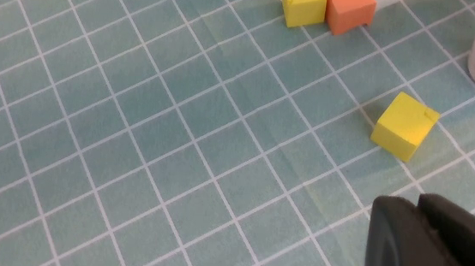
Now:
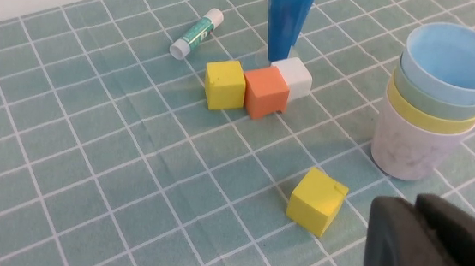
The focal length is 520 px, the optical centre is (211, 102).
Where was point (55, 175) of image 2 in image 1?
[139, 106]
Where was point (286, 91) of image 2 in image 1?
[373, 4]
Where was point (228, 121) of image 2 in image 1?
[308, 38]
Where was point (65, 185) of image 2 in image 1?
[149, 115]
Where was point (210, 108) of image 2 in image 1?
[288, 25]
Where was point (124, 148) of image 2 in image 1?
[202, 75]
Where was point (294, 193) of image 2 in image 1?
[380, 122]
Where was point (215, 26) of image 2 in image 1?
out of view
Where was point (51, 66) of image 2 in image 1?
out of view
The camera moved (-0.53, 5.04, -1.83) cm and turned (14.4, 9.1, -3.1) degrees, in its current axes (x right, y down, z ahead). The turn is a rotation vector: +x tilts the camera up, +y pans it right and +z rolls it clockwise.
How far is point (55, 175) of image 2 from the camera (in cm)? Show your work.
Same point in image 1: (139, 106)
Lens distortion: small
With the camera's turn undone = (139, 106) rotated by (-14.4, -9.1, 3.1) degrees = (44, 236)
Disparity in y = 236 − 175 = 61 px
Pixels from centre = 236 − 102 = 134 px
Depth = (focal length × move down − pixels from centre × move ahead) ÷ disparity = (520 × 5.04 − 134 × (-1.83)) ÷ 61 = (2620.8 − (-245.22)) ÷ 61 = 2866.02 ÷ 61 = 47.0 cm
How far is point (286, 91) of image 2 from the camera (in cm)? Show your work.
Same point in image 1: (373, 4)
Lens distortion: small
With the camera's turn undone = (373, 4) rotated by (-14.4, -9.1, 3.1) degrees = (285, 143)
Disparity in y = 143 − 91 = 52 px
Pixels from centre = 143 − 102 = 41 px
Depth = (focal length × move down − pixels from centre × move ahead) ÷ disparity = (520 × 5.04 − 41 × (-1.83)) ÷ 52 = (2620.8 − (-75.03)) ÷ 52 = 2695.83 ÷ 52 = 51.8 cm
